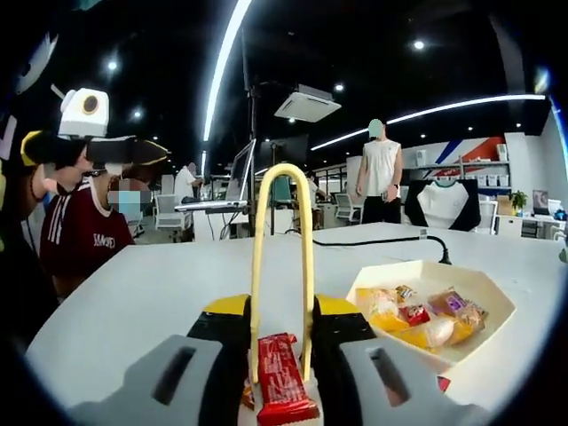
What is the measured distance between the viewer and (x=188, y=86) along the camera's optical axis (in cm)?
242.8

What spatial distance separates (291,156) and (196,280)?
1804 mm

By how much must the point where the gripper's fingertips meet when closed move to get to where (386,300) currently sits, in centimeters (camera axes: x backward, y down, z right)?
(-1.7, 3.0, 8.9)

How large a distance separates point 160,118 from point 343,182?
549.7 centimetres

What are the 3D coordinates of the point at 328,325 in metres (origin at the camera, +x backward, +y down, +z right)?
(-0.072, 0.051, 0.021)

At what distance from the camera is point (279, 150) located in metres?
1.94

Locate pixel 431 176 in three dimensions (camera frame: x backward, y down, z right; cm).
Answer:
(-357.6, -92.0, 383.7)

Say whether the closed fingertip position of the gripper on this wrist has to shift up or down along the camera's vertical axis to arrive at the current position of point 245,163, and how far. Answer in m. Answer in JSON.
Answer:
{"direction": "up", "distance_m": 0.245}

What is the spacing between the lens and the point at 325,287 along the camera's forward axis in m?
0.25

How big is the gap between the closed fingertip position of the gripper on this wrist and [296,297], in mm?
113

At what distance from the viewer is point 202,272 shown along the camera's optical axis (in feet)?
0.99

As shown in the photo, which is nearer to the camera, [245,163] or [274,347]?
[274,347]

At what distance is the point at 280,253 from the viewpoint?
1.445 ft

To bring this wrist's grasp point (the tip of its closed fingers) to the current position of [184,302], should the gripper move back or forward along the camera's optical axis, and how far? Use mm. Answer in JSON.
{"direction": "forward", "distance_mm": 67}

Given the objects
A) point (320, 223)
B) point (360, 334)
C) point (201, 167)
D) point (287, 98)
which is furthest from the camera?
point (201, 167)

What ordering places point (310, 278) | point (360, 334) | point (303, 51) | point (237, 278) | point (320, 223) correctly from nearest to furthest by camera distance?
point (360, 334), point (310, 278), point (237, 278), point (303, 51), point (320, 223)

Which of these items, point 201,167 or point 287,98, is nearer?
point 287,98

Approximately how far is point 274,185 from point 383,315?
1.83 meters

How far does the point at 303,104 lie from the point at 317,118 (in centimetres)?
60.8

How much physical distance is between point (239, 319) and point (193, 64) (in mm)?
3189

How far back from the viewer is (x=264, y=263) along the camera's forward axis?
0.36 metres

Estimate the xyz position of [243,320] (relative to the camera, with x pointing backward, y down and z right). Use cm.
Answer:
(-7.5, 5.0, -1.8)

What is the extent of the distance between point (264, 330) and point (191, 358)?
130 millimetres

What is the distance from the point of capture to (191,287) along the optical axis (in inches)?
9.31

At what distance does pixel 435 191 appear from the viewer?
755 mm

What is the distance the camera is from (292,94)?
98.49 inches

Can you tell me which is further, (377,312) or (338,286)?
(338,286)
